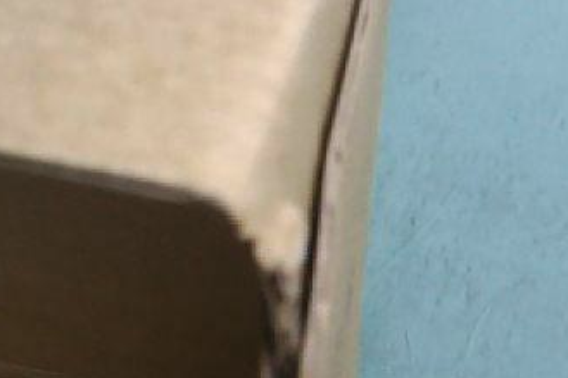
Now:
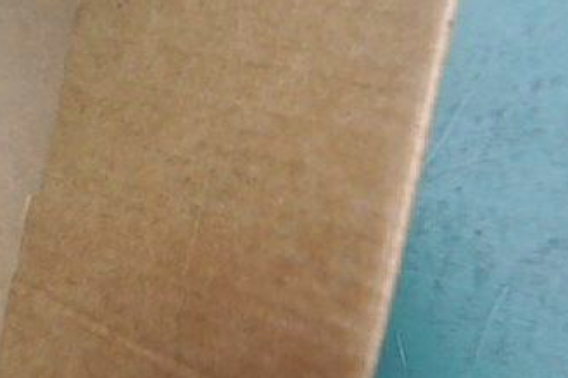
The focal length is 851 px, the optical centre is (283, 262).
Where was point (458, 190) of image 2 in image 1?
[456, 238]
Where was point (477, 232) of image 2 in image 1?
[469, 266]
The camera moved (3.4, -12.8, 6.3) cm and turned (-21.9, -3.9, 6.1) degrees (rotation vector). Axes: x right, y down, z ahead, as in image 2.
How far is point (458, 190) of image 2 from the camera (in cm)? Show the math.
In image 1: (456, 238)
Lens distortion: small
Without the rotation = (456, 238) rotated by (21.9, 3.9, -6.1) degrees = (515, -136)
Shift in y = -136 - 190 = -326 px
Pixels from centre = -136 - 262 = -398 px
Depth = (focal length * move down - pixels from centre * move ahead) / shift = (851 * (-12.8) - (-398) * 6.3) / (-326) = (-10892.8 - (-2507.4)) / (-326) = -8385.4 / (-326) = 25.7 cm
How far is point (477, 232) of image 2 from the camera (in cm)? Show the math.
In image 1: (469, 266)
Lens distortion: small
Without the rotation = (469, 266) rotated by (21.9, 3.9, -6.1) degrees = (530, -104)
Shift in y = -104 - 232 = -336 px
Pixels from centre = -104 - 262 = -366 px
Depth = (focal length * move down - pixels from centre * move ahead) / shift = (851 * (-12.8) - (-366) * 6.3) / (-336) = (-10892.8 - (-2305.8)) / (-336) = -8587 / (-336) = 25.6 cm
